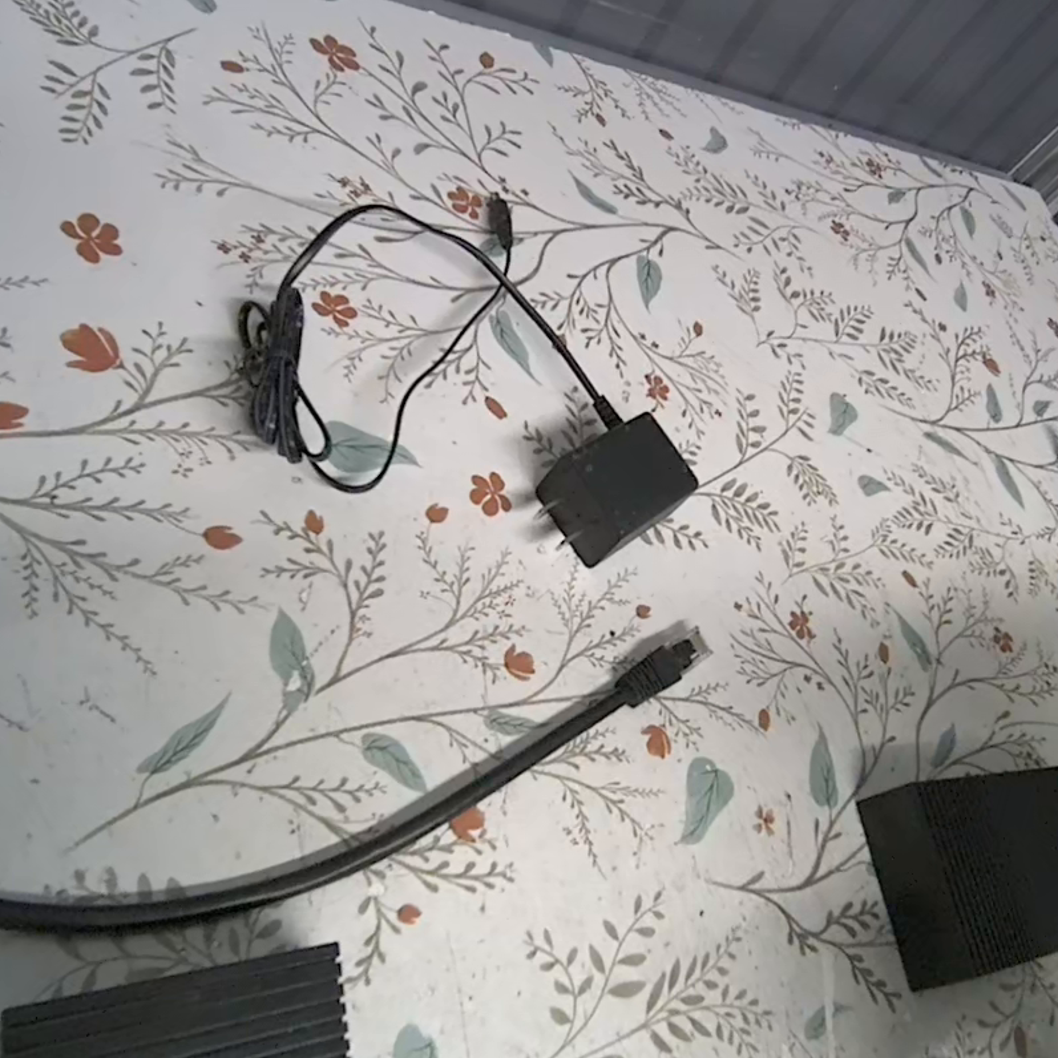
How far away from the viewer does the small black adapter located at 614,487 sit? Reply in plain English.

The depth is 31.8 centimetres.

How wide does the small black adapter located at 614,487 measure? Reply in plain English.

I'd estimate 3.5 centimetres.

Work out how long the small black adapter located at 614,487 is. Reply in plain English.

5.2 centimetres.

